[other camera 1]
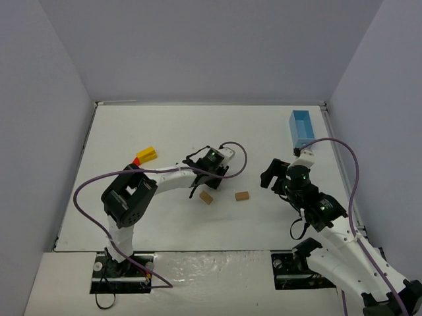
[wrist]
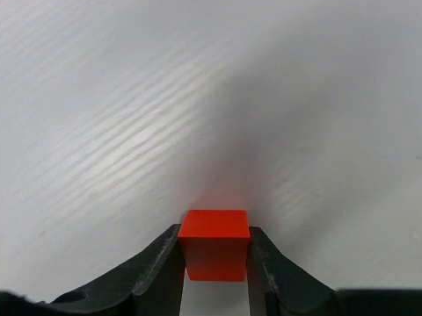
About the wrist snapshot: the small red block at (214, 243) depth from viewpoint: 13cm
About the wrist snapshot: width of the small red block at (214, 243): 2cm
